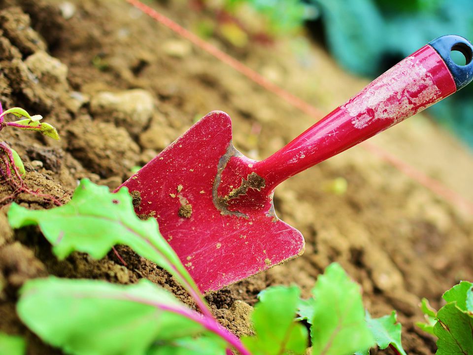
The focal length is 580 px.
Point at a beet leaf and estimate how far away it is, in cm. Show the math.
Position in the image: (104, 229)
Opposite edges: (12, 204), (209, 312)
Apparent size = √((209 − 12)² + (312 − 204)²) = 225 px
Physical size ≈ 10.4 cm
Distance = focal length × physical size ÷ apparent size = 580 × 10.4 ÷ 225 = 26.8 cm
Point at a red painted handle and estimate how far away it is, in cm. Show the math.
Position in the image: (364, 114)
Opposite edges: (262, 176), (446, 65)
Apparent size = √((446 − 262)² + (176 − 65)²) = 215 px
Physical size ≈ 11.8 cm
Distance = focal length × physical size ÷ apparent size = 580 × 11.8 ÷ 215 = 31.8 cm
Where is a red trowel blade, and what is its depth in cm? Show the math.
Position in the image: (199, 212)
Opposite edges: (166, 148), (253, 274)
Apparent size = √((253 − 166)² + (274 − 148)²) = 153 px
Physical size ≈ 8.9 cm
Distance = focal length × physical size ÷ apparent size = 580 × 8.9 ÷ 153 = 33.7 cm
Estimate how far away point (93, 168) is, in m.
0.390
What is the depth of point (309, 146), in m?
0.334
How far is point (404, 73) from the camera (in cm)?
31.7
